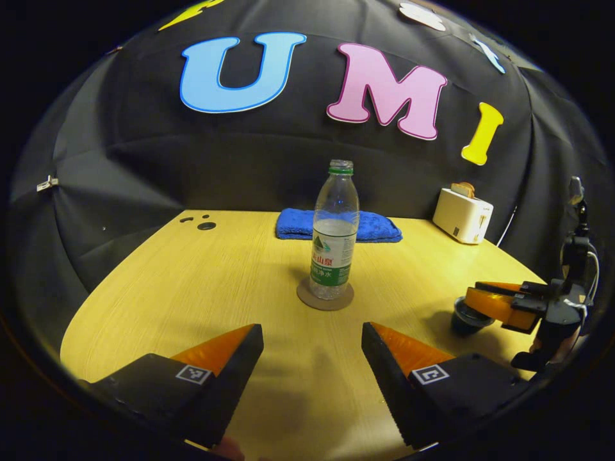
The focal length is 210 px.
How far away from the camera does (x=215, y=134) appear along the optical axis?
45.8 cm

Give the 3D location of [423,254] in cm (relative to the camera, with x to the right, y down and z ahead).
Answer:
(29.0, 6.8, 45.9)

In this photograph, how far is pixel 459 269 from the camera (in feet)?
1.290

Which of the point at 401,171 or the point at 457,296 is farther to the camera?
the point at 401,171

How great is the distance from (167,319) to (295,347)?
19.0 cm

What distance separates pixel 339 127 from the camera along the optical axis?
0.481 m

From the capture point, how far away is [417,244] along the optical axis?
1.676 feet

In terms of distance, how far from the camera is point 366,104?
0.436 metres

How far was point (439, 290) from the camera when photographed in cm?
32.6

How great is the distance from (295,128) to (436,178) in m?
0.494

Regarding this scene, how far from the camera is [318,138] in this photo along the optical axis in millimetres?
499

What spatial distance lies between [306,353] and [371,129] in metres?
0.584

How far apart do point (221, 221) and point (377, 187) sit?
18.85 inches

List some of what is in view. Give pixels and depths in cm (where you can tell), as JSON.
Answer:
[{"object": "dark teacup", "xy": [466, 320], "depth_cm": 18.8}, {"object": "clear water bottle", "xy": [335, 237]}, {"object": "white toaster", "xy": [462, 214], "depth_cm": 51.0}, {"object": "round brown coaster", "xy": [326, 305], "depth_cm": 29.1}, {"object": "wooden table", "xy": [191, 288], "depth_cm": 29.7}]

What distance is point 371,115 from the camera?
1.502 ft

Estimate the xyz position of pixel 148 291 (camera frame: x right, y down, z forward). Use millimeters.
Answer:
(-278, 117, 263)

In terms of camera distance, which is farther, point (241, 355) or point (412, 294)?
point (412, 294)

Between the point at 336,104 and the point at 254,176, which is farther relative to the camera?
the point at 254,176
